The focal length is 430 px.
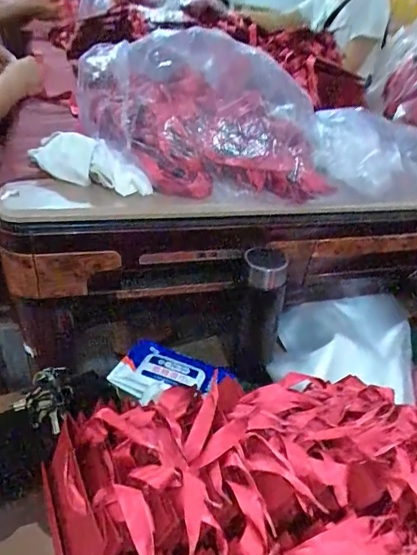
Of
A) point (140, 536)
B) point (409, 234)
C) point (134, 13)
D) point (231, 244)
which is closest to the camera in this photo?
point (140, 536)

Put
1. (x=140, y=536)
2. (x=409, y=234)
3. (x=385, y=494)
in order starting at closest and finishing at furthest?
(x=140, y=536) → (x=385, y=494) → (x=409, y=234)

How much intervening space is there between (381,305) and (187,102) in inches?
19.32

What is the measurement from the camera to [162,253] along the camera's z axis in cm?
55.7

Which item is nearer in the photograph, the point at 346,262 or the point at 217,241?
the point at 217,241

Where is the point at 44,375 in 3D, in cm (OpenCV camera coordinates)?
(-22.3, 13.4, 58.3)

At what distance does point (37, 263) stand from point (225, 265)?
243 mm

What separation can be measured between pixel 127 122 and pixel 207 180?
0.121 metres

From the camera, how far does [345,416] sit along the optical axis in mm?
477

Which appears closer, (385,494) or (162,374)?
(385,494)

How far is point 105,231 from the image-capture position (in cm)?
52.1

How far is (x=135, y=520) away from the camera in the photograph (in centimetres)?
36.4

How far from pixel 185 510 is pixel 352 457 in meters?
0.190

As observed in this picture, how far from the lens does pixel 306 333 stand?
2.239 ft

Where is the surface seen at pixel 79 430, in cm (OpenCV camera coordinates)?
(-12.6, 14.9, 41.8)

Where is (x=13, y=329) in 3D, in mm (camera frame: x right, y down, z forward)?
(-503, 135, 1103)

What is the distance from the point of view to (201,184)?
1.779 feet

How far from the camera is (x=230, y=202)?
0.557m

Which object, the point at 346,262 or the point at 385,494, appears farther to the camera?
the point at 346,262

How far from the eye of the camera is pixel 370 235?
0.621 meters

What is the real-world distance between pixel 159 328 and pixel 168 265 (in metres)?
0.125

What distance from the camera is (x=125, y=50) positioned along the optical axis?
1.793ft

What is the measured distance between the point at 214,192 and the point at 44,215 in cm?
21.0
